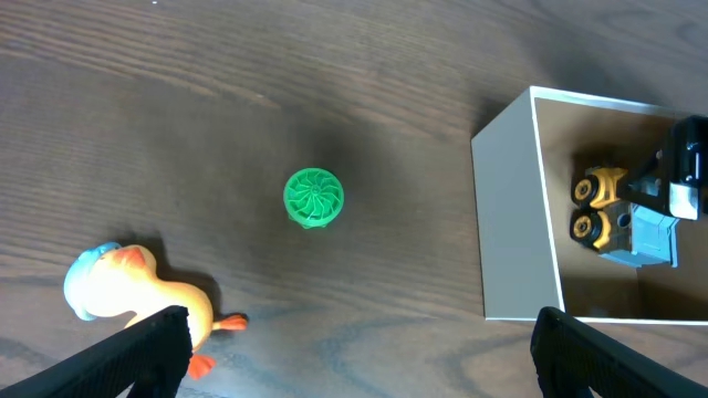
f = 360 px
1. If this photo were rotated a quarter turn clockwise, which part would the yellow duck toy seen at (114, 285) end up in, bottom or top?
Top.
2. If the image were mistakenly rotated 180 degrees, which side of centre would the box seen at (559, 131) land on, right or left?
Left.
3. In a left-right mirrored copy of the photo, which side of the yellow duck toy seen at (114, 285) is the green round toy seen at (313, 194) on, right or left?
Left.
